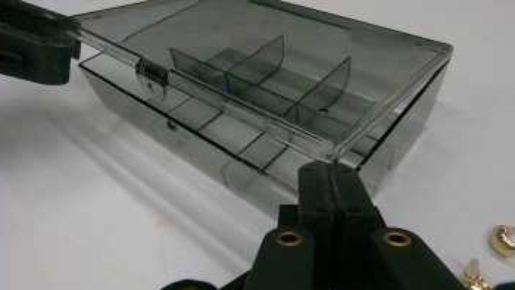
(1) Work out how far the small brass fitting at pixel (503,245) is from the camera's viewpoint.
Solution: 14.4 centimetres.
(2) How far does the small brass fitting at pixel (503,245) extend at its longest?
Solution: 1.4 centimetres.
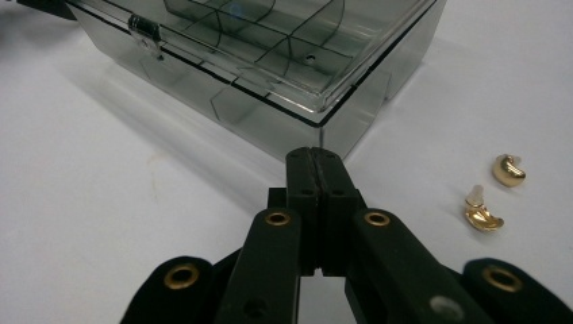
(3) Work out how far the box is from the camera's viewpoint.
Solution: 17.6 centimetres.
